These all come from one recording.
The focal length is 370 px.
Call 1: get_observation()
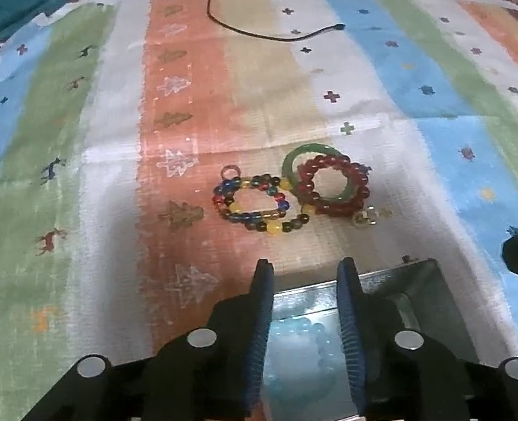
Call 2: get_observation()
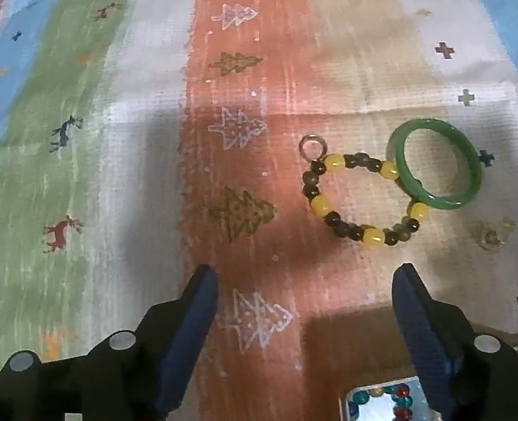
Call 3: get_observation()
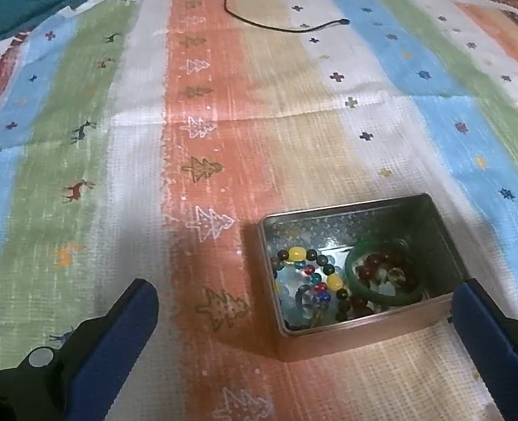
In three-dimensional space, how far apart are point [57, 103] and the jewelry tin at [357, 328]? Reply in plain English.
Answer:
459 millimetres or so.
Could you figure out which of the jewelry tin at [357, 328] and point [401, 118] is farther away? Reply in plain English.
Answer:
Farther: point [401, 118]
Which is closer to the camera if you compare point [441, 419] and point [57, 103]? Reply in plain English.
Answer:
Point [441, 419] is closer.
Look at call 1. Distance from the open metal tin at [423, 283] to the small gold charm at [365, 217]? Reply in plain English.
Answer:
~98 millimetres
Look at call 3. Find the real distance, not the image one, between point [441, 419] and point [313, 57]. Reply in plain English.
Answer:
Straight line: 478 millimetres.
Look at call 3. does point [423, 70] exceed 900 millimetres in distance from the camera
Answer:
No
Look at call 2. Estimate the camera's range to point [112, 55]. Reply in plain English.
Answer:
Approximately 293 millimetres.
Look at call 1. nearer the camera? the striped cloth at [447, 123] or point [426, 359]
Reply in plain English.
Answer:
Point [426, 359] is closer.
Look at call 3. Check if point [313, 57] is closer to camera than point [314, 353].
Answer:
No
